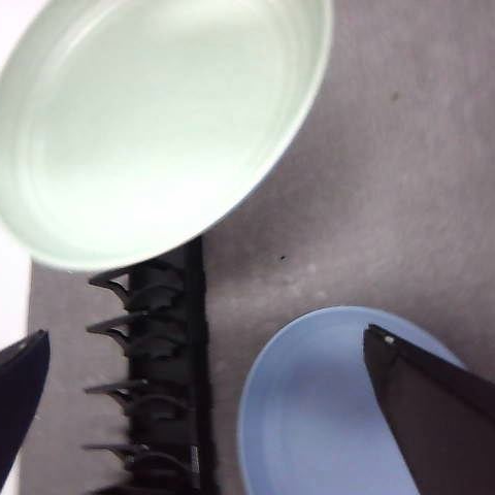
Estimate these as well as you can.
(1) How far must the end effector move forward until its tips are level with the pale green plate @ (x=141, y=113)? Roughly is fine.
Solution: 19 centimeters.
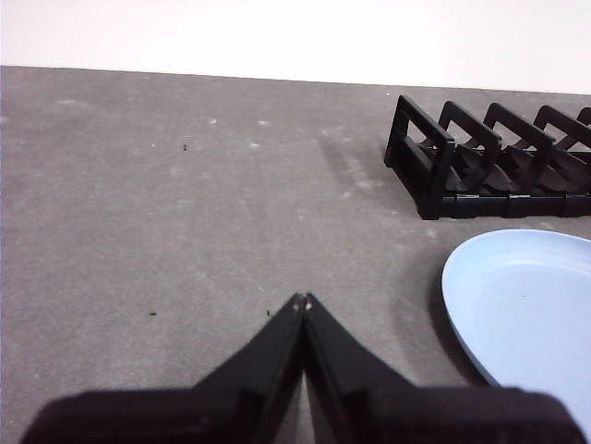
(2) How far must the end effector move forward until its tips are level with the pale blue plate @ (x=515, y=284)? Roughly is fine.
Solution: 17 centimeters.
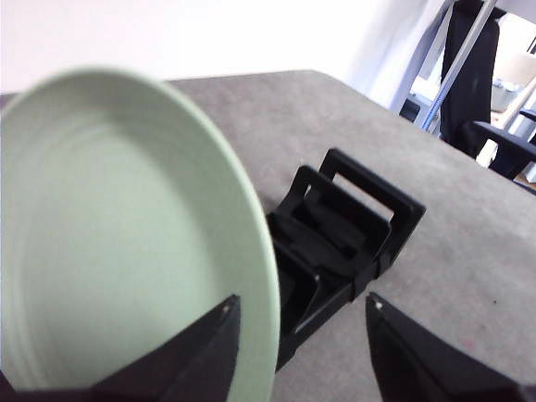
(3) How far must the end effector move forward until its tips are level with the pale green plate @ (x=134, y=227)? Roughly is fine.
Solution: 8 centimeters.
